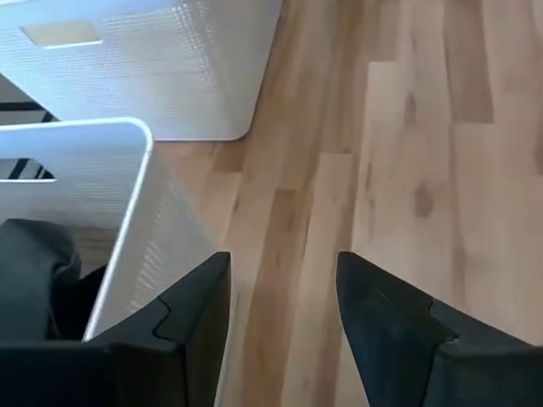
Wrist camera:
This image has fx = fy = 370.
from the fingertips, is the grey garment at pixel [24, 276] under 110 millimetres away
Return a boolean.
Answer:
False
